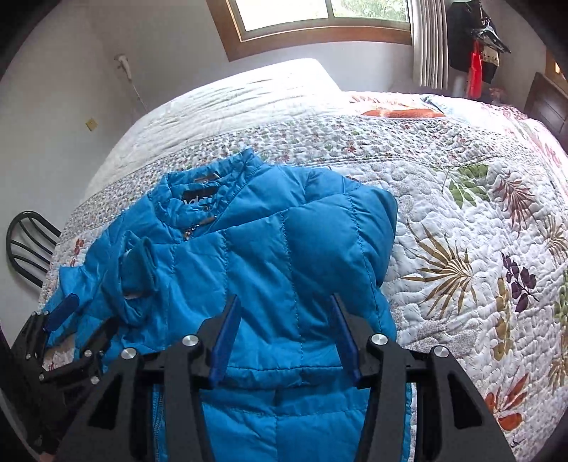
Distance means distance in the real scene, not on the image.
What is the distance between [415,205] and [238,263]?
0.687 feet

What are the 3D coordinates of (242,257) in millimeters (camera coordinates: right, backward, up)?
(-40, -204, -14)

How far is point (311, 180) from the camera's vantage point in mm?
244

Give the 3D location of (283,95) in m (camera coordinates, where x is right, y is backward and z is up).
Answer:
(-0.001, -0.475, 0.384)

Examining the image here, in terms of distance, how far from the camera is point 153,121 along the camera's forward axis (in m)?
0.697

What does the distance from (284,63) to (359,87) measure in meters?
0.991

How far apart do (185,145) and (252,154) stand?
0.257 meters

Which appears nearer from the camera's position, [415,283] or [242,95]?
[415,283]

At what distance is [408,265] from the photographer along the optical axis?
18.9cm

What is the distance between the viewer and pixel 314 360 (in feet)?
0.474

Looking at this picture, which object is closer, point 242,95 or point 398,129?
point 398,129

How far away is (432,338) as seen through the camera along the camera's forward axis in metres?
0.146

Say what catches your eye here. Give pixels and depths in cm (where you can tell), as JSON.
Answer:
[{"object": "jacket", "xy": [284, 248], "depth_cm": 19.4}, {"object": "folded sleeve", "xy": [138, 269], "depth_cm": 20.0}, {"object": "black metal chair", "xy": [28, 245]}, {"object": "floral quilt", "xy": [461, 231], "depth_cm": 19.8}]

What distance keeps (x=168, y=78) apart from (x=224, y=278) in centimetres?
183.9

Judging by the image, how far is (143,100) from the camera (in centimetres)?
123.0

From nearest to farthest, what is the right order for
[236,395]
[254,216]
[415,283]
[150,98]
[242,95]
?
[236,395]
[415,283]
[254,216]
[242,95]
[150,98]

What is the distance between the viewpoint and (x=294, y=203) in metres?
0.237

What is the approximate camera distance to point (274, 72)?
64.1 cm
